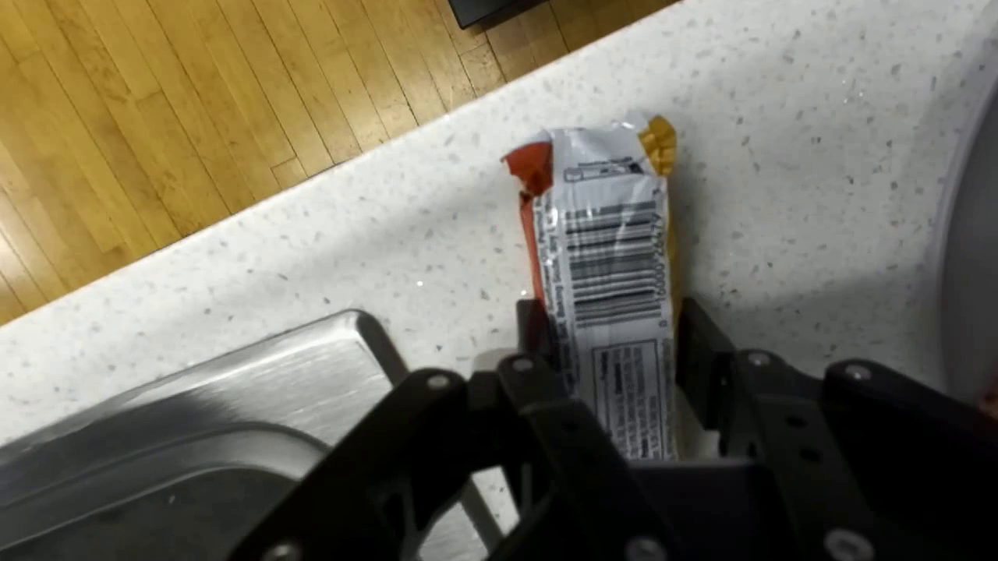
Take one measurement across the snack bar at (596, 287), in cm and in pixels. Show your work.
Actual span ≈ 3.8 cm
Opposite edges: (534, 289), (676, 285)
Apparent span = sqrt((676 - 534)^2 + (289 - 285)^2) = 142 px
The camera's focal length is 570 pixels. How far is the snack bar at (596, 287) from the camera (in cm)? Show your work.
Distance from the camera = focal length * actual span / apparent span = 570 * 3.8 / 142 = 15.3 cm
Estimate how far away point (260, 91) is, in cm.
103.5
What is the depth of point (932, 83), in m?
0.153
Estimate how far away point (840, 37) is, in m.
0.152
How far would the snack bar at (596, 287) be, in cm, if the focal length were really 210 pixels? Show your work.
Distance from the camera = focal length * actual span / apparent span = 210 * 3.8 / 142 = 5.6 cm
